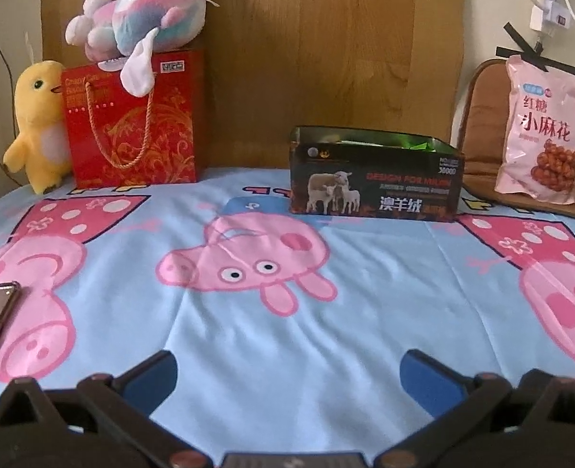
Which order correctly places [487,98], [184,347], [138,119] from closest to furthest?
[184,347] → [138,119] → [487,98]

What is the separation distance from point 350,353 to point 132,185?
0.42 meters

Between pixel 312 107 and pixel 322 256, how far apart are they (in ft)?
1.06

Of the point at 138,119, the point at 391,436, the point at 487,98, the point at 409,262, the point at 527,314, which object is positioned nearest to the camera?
the point at 391,436

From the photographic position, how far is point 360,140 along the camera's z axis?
47.7cm

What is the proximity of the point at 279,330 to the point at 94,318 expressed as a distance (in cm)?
14.3

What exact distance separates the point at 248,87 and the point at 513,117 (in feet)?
1.40

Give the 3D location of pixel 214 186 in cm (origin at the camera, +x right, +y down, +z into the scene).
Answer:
(-9.7, -6.5, 47.0)

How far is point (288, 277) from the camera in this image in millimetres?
290

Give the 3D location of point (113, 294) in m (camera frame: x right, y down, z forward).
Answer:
(-0.144, 0.047, 0.266)

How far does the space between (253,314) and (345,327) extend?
0.07 m

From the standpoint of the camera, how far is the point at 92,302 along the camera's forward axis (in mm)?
255

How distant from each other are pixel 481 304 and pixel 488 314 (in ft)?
0.04

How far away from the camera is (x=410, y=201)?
0.38m

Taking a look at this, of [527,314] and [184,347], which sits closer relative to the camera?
[184,347]

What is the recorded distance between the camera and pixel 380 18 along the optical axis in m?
0.46

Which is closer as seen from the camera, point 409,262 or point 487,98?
point 409,262

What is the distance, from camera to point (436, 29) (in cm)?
45.7

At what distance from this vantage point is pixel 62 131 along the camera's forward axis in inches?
17.91

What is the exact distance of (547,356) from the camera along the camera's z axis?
0.20 metres

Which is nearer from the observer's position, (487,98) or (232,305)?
(232,305)

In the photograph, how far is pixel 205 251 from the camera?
32.5 centimetres

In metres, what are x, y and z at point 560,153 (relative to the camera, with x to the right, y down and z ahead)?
(0.434, -0.142, 0.436)
